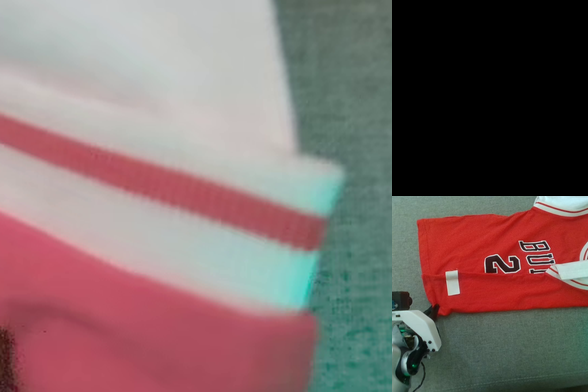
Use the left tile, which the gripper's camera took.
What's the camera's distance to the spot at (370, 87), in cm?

Depth: 10.3 centimeters.

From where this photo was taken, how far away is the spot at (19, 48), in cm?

Around 9.3 centimeters.

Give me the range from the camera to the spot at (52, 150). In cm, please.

Depth: 8.9 centimeters.

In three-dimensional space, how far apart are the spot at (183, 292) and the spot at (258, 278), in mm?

Around 9 millimeters, point to point.

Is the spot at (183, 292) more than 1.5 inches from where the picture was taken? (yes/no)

yes

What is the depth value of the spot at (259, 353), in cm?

Maybe 7.9 centimeters.

